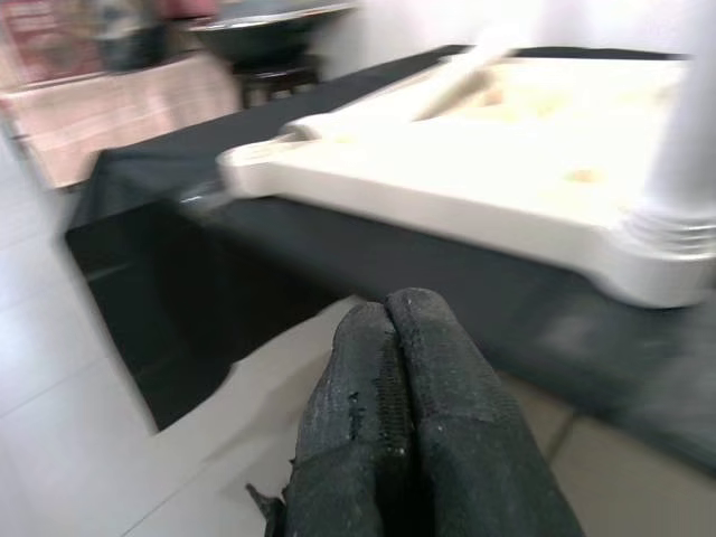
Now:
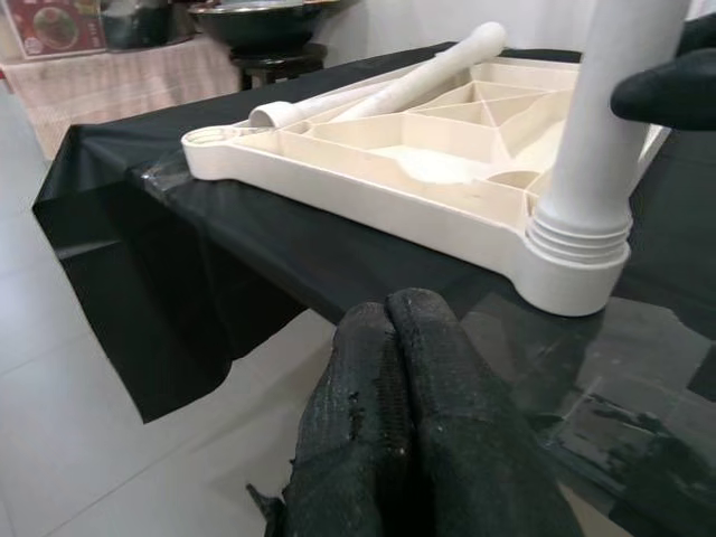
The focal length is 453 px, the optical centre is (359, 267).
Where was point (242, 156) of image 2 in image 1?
[291, 171]
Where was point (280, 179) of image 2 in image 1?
[333, 192]
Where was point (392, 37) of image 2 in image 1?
[389, 45]
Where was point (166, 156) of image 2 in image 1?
[201, 175]
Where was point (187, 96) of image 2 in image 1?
[186, 114]
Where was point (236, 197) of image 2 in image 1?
[286, 214]
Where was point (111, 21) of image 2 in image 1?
[107, 44]
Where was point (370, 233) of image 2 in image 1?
[435, 240]
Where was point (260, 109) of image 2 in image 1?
[299, 122]
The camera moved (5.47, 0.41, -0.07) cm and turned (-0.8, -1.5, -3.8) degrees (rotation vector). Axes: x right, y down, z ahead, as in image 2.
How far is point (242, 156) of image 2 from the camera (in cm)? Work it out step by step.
In image 1: (291, 171)
Lens distortion: small
Corrected for the turn = (291, 171) rotated by (0.8, 1.5, 3.8) degrees = (310, 161)
Shift in x = 310 - 242 = 68 px
Pixels from centre = 310 - 359 = -49 px
Depth = (focal length * move right - pixels from centre * move ahead) / shift = (453 * 5.47 - (-49) * (-0.07)) / 68 = (2477.91 - 3.43) / 68 = 2474.48 / 68 = 36.4 cm
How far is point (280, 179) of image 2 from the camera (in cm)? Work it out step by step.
In image 1: (333, 192)
Lens distortion: small
Corrected for the turn = (333, 192) rotated by (0.8, 1.5, 3.8) degrees = (350, 184)
Shift in x = 350 - 280 = 70 px
Pixels from centre = 350 - 359 = -9 px
Depth = (focal length * move right - pixels from centre * move ahead) / shift = (453 * 5.47 - (-9) * (-0.07)) / 70 = (2477.91 - 0.63) / 70 = 2477.28 / 70 = 35.4 cm
